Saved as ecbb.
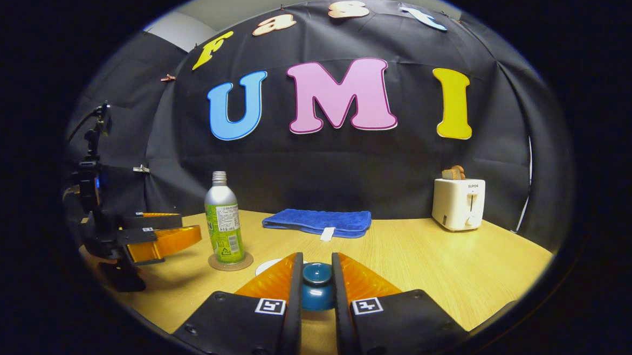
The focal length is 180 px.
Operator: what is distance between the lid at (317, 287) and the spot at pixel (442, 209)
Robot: around 49.8 centimetres
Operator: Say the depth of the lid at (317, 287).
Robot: around 9.0 centimetres
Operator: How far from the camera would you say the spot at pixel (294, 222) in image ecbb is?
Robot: around 52.9 centimetres
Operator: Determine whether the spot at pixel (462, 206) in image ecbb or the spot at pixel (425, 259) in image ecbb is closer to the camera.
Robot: the spot at pixel (425, 259) in image ecbb
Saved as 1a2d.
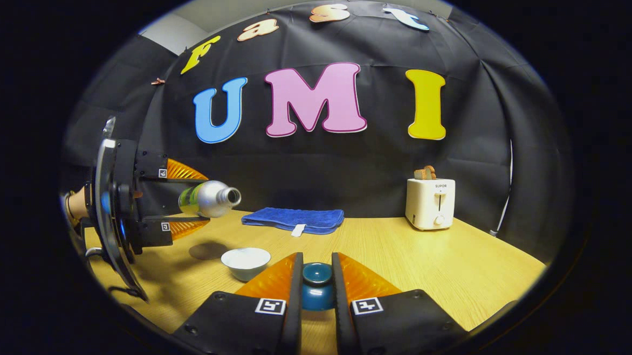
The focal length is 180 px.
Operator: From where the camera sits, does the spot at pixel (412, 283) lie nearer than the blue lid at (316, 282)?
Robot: no
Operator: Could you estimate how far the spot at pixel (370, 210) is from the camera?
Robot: around 60.0 centimetres
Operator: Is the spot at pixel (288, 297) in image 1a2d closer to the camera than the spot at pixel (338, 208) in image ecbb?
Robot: yes
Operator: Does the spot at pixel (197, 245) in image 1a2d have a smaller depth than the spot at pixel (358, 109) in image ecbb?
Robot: yes
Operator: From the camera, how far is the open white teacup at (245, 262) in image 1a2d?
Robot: around 21.9 centimetres
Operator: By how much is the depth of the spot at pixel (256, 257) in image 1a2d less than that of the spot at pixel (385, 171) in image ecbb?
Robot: 30.3 centimetres
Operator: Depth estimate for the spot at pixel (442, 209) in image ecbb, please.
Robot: around 41.2 centimetres
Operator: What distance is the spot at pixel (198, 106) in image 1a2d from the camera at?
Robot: around 64.8 centimetres
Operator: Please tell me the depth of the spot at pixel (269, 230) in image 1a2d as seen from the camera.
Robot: around 51.7 centimetres
